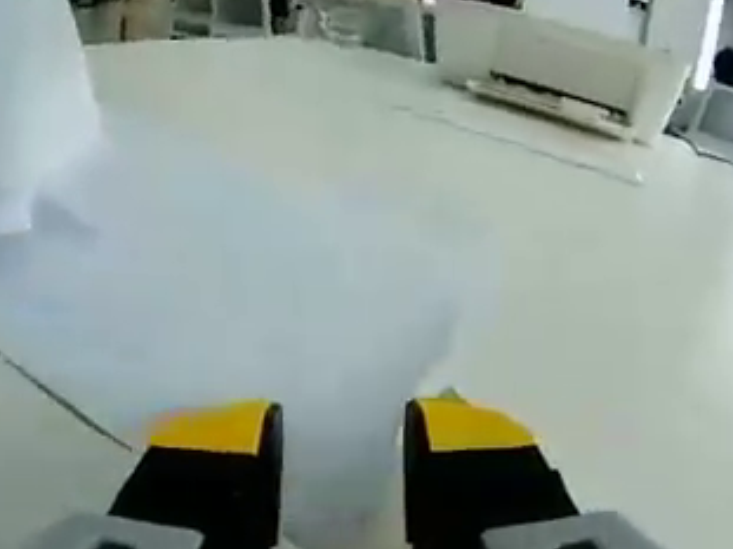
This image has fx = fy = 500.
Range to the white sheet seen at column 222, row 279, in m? 0.184 metres.
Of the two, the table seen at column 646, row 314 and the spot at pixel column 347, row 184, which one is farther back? The spot at pixel column 347, row 184.
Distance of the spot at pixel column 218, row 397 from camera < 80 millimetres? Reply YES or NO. NO.
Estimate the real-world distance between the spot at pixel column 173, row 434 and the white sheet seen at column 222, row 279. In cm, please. 10.0 centimetres.
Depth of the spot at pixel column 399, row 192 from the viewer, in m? 0.303 metres.
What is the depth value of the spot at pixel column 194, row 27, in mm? 3003 millimetres.
